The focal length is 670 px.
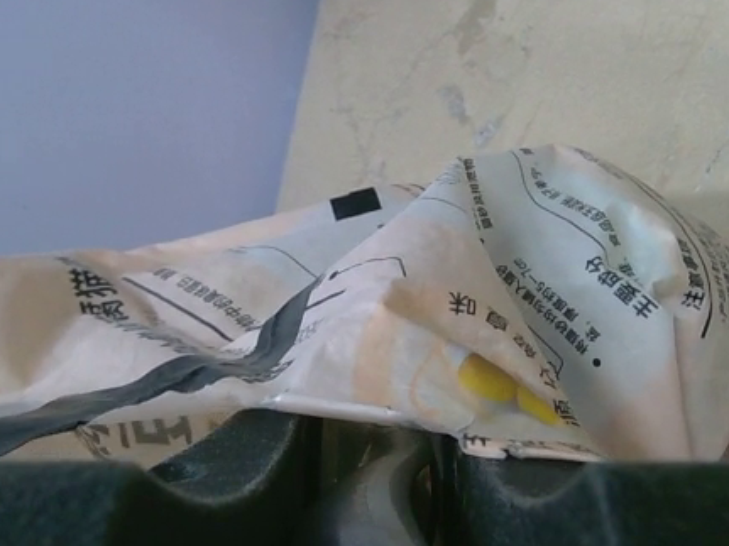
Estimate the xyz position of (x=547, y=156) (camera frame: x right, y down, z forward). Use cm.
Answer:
(4.5, -2.9, 16.4)

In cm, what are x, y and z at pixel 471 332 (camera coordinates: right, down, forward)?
(1.7, 0.9, 10.3)

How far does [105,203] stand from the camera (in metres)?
0.639

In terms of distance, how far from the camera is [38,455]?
11.0cm

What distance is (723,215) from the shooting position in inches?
8.50

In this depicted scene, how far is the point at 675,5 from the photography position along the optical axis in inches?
9.51

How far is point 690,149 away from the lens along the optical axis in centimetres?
23.0

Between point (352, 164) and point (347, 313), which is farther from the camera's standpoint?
point (352, 164)

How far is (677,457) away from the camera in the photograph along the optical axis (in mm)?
130

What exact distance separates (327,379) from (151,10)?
22.85 inches

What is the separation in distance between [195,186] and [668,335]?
0.586 m

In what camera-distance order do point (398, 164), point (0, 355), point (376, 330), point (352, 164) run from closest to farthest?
point (376, 330), point (0, 355), point (398, 164), point (352, 164)

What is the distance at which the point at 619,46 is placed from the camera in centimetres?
26.6

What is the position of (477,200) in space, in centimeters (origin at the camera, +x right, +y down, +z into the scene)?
(2.7, -1.7, 15.5)

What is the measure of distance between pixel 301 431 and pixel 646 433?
0.077 metres

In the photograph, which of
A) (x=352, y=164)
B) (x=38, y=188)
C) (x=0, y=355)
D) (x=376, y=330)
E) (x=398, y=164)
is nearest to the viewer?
(x=376, y=330)

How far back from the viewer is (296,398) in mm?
97

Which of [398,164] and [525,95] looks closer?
[525,95]

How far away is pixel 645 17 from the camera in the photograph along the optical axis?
0.255 metres

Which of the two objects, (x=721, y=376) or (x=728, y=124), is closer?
(x=721, y=376)

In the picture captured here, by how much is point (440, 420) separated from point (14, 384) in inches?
3.51

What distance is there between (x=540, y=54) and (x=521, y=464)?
275 millimetres
